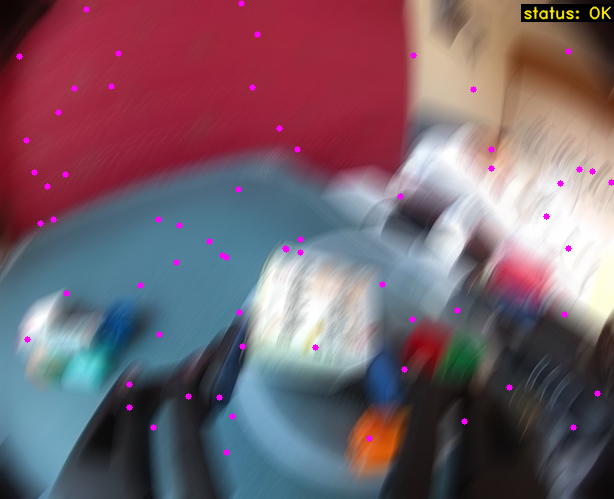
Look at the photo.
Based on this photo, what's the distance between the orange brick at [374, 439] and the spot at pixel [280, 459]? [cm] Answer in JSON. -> {"answer_cm": 7.0}
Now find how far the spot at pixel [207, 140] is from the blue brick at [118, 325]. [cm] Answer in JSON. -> {"answer_cm": 51.3}
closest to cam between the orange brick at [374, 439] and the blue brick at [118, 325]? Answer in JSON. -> {"answer": "orange brick"}
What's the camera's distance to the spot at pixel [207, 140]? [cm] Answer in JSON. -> {"answer_cm": 52.5}
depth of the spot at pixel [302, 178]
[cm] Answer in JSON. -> {"answer_cm": 45.5}
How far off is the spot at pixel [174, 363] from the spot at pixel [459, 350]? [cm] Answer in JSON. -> {"answer_cm": 24.0}
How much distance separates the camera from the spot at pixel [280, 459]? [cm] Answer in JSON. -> {"answer_cm": 11.7}
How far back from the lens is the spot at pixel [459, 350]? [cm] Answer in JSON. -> {"answer_cm": 15.0}
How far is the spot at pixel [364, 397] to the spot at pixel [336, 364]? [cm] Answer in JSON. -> {"answer_cm": 9.1}
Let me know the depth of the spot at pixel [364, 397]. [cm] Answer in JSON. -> {"answer_cm": 14.5}
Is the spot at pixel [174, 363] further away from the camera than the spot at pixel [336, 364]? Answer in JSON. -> {"answer": true}
